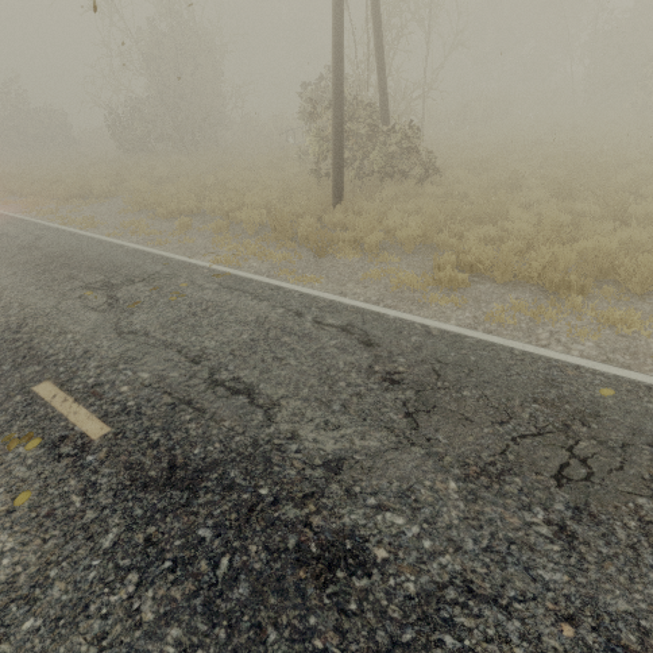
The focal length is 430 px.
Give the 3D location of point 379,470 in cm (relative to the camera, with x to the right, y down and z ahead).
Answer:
(43, 116, 355)

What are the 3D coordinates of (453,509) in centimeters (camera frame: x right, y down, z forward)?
(92, 132, 318)

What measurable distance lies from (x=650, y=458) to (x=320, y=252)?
20.6 ft

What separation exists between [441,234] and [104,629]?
849cm

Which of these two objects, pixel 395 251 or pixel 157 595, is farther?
pixel 395 251

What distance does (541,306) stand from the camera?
594 centimetres

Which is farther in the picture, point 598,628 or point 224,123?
point 224,123

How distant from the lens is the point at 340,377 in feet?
15.5

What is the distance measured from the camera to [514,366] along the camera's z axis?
15.4 feet

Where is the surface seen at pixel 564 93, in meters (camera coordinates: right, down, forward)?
(14.53, -14.21, 25.75)

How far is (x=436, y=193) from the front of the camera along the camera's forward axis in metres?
11.4

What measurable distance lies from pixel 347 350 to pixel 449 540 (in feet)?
8.43

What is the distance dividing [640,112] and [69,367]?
25426mm

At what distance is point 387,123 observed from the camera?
12.4m

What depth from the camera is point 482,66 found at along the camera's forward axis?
31.6 meters

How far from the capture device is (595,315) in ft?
18.8

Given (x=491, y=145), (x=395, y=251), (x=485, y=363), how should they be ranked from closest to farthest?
(x=485, y=363)
(x=395, y=251)
(x=491, y=145)

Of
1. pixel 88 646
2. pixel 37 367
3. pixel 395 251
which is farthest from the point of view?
pixel 395 251

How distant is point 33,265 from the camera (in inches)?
354

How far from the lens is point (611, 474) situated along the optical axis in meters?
3.35
